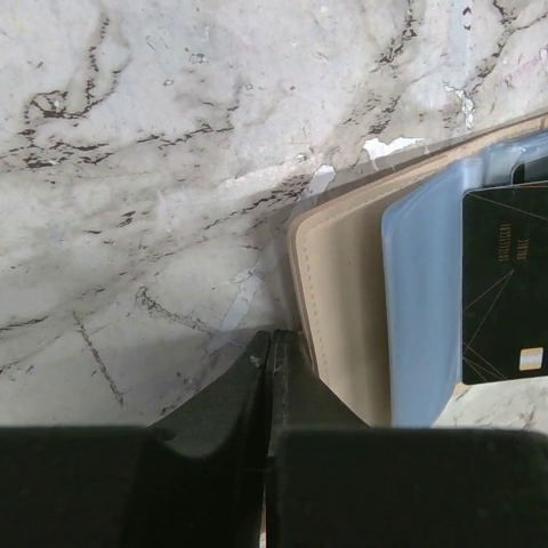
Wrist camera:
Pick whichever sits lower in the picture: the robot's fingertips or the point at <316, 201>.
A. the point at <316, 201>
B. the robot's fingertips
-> B. the robot's fingertips
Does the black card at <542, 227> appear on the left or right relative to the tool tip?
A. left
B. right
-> B. right
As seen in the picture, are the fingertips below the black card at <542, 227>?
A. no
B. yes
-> B. yes
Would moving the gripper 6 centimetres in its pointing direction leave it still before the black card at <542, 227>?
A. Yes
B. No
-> B. No
